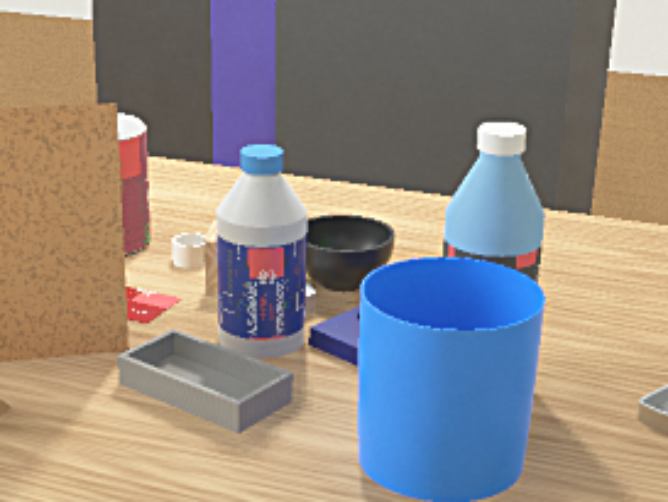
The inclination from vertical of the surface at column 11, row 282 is 0°.
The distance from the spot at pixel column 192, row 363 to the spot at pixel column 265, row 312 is 2.5in.
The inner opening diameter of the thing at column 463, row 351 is 4.2in.
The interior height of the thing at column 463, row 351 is 4.4in.
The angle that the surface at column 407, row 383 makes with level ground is 89°.
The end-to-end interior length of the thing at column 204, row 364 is 4.1in.
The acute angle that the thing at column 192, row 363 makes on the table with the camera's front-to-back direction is 54°.
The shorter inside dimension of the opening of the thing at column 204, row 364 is 1.9in.
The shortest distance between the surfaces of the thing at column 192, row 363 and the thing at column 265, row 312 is 1.2in.
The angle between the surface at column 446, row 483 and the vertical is 3°.
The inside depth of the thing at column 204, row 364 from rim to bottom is 0.7in.
